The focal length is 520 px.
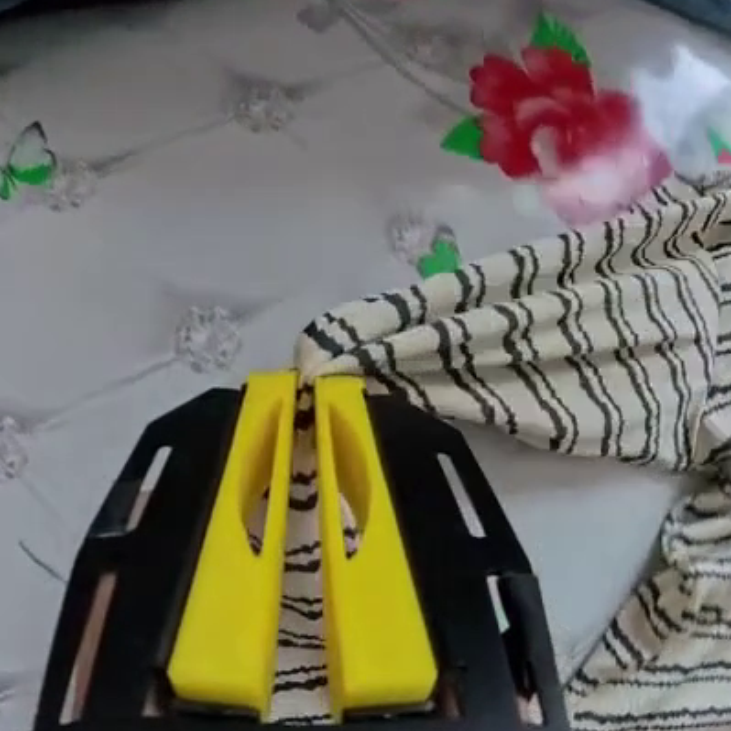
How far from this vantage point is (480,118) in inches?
10.91

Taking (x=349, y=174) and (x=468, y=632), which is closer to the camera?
(x=468, y=632)

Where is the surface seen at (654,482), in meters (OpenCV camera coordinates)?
(0.159, 0.062, 0.255)

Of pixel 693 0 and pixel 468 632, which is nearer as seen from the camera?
pixel 468 632

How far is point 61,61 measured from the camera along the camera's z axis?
24.3 cm

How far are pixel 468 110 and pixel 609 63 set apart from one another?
13.4 cm

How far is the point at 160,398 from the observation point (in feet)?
0.715

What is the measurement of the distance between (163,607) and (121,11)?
0.342 meters

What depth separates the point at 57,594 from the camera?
7.57 inches

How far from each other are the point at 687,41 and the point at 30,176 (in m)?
0.488

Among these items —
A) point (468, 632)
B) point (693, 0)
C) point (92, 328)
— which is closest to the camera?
point (468, 632)

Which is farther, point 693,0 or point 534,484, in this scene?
point 693,0

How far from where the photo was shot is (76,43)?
24.7 cm

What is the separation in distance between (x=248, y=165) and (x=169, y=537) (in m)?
0.217

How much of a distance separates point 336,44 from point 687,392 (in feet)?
0.918

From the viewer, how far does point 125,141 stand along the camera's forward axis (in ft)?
0.785

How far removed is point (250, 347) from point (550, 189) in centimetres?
18.7

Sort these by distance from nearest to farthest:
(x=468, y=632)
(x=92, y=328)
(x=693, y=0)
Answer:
(x=468, y=632), (x=92, y=328), (x=693, y=0)

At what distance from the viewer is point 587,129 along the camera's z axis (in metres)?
0.290

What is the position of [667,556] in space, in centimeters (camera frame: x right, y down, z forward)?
(16.5, 10.0, 24.2)

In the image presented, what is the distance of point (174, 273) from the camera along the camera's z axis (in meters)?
0.230

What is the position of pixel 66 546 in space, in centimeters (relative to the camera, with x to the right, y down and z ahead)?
(-13.2, 8.1, 19.8)

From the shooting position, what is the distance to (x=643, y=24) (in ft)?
1.073
